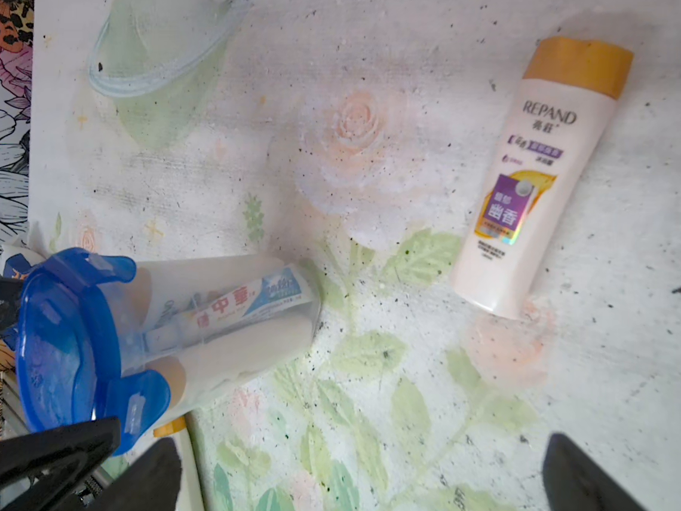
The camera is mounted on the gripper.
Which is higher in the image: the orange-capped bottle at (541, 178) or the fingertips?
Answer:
the orange-capped bottle at (541, 178)
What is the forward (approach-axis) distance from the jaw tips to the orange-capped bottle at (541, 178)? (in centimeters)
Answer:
10.5 cm
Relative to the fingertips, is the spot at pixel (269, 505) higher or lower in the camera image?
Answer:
lower
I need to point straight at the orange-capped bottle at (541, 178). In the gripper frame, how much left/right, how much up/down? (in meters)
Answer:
right 0.079 m and up 0.025 m
